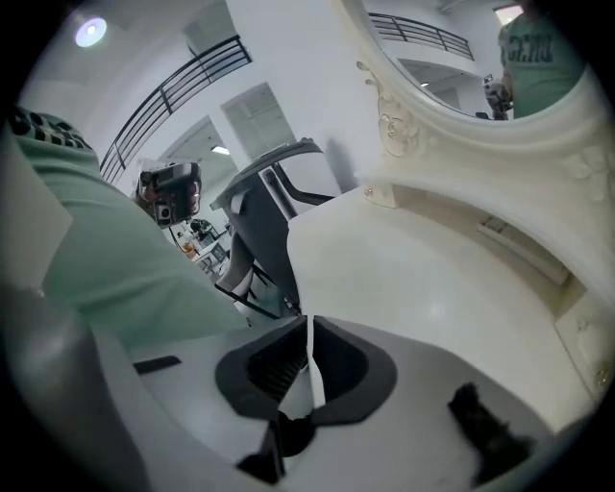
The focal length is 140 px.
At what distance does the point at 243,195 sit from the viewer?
25.24 inches

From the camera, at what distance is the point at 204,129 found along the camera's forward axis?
2.06m

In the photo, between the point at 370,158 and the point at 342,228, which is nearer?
the point at 342,228

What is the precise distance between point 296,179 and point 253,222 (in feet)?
1.04

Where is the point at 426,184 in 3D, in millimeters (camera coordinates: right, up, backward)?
(228, 120, -230)

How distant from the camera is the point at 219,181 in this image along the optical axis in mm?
4910

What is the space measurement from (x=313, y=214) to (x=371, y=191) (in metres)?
0.24

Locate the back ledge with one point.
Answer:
[509,245]

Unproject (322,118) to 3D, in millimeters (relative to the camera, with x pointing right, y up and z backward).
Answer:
(67, 754, -695)

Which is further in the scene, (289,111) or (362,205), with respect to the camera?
(289,111)

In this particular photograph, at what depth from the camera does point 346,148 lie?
64.7 centimetres

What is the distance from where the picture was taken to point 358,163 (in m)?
0.62

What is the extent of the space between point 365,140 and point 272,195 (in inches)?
19.17

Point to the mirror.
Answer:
(462, 66)

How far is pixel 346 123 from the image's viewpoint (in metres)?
0.51

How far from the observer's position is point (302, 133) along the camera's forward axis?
51.45 inches

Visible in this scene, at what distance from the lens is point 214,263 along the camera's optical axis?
2.99 m

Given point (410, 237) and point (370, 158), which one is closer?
point (410, 237)

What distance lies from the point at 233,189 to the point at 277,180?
0.23 metres
